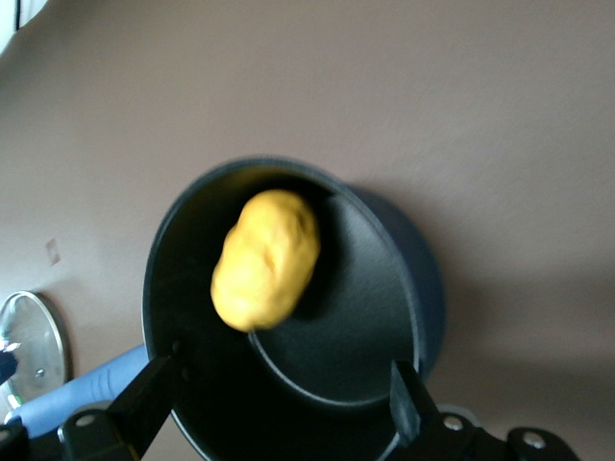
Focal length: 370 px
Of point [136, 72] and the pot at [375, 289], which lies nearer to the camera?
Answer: pot at [375, 289]
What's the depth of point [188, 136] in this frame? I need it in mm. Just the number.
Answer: 334
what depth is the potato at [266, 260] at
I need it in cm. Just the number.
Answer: 22.3
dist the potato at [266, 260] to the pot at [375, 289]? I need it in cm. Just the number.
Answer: 7.4
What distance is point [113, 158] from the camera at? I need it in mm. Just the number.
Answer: 393
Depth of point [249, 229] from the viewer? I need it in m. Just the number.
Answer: 0.228
